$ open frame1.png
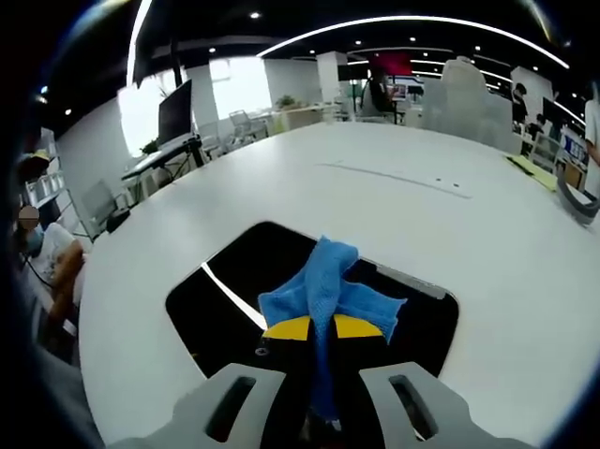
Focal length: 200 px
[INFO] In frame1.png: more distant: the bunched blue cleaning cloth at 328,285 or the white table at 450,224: the white table
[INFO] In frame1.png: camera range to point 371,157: 15.8 inches
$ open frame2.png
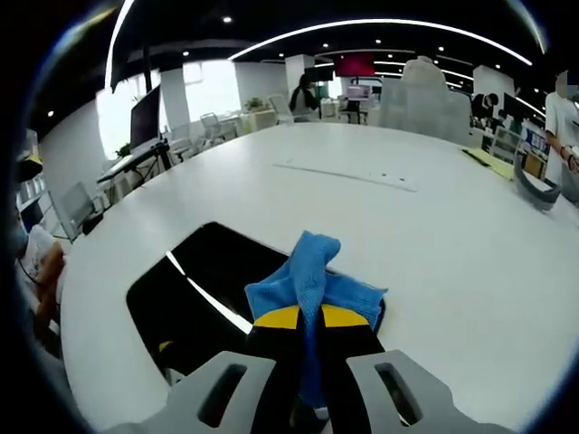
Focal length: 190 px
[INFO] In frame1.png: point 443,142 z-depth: 20.4 inches
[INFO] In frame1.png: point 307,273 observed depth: 5.3 inches
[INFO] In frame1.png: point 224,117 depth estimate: 151.2 inches
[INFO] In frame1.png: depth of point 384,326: 4.3 inches
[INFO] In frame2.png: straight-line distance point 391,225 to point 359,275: 3.2 inches
